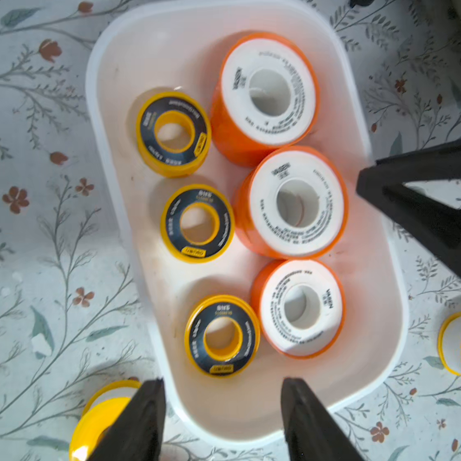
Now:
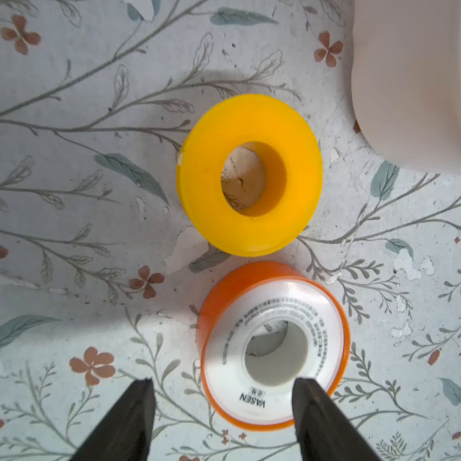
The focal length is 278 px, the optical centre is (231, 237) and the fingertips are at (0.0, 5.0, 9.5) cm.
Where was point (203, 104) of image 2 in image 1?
[90, 388]
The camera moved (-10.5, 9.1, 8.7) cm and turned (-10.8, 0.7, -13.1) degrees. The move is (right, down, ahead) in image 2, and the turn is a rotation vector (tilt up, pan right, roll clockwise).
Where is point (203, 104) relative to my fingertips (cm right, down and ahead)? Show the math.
Match in image 1: (90, 388)
Lens distortion: small, but non-square pixels can throw off triangulation
Estimated depth ≈ 12.0 cm
Right of the camera ≈ -1.2 cm
Down from the camera ≈ -5.4 cm
Offset = (right, down, depth) − fingertips = (-1.2, -5.4, 12.0) − (0.0, 5.0, 9.5) = (-1.2, -10.4, 2.5) cm
Would the fingertips close on that exact spot? no
